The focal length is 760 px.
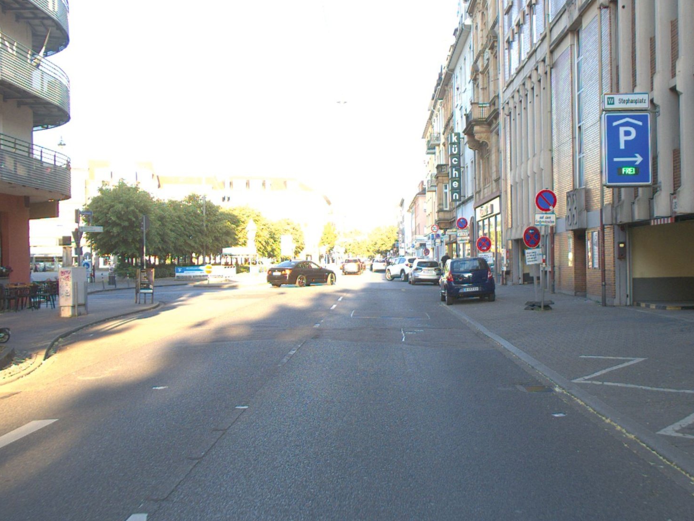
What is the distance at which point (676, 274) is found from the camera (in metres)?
20.8

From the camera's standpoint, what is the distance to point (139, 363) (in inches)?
485

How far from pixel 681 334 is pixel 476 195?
3627cm

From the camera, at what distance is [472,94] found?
166 ft

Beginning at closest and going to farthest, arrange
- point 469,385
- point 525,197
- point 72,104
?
point 469,385
point 72,104
point 525,197

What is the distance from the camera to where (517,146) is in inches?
1366

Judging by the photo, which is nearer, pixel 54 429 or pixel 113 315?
pixel 54 429

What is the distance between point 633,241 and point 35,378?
15.6 m

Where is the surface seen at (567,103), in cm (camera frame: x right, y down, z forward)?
(744, -505, 2536)

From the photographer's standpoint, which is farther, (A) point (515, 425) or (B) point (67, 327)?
(B) point (67, 327)

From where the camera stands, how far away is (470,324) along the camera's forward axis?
1867cm

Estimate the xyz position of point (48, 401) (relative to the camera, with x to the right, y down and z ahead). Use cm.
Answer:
(-349, 157, 919)

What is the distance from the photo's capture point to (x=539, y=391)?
30.8ft

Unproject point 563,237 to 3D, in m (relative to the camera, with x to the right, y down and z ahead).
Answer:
(7.60, -0.77, 26.42)

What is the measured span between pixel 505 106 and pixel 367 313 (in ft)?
61.8

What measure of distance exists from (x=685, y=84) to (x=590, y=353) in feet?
22.4

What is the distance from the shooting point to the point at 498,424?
7238 millimetres

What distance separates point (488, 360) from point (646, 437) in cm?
531

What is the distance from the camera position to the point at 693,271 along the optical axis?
20781 mm

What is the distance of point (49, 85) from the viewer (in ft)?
86.2

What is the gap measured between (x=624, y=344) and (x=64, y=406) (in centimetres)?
878

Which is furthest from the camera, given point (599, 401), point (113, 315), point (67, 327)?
point (113, 315)

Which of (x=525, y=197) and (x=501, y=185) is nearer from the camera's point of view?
(x=525, y=197)
